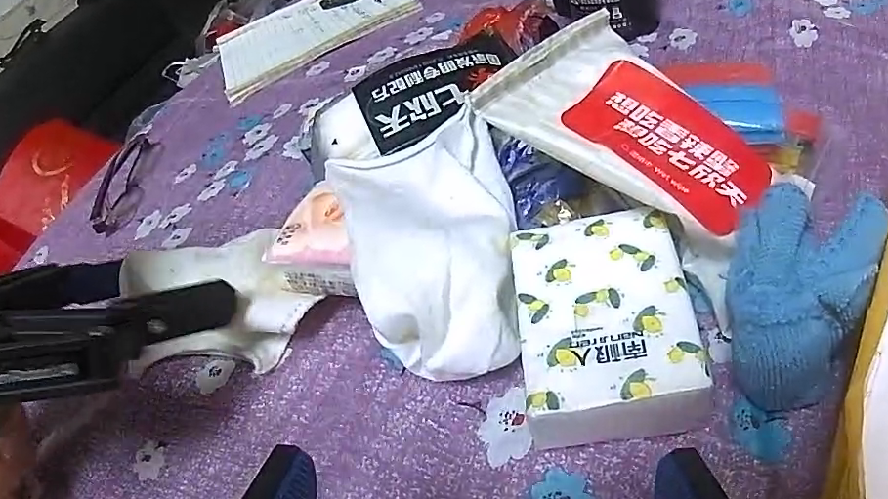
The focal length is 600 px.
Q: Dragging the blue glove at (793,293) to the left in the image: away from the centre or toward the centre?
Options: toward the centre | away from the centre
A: toward the centre
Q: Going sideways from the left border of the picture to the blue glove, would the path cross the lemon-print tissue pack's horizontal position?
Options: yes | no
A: yes
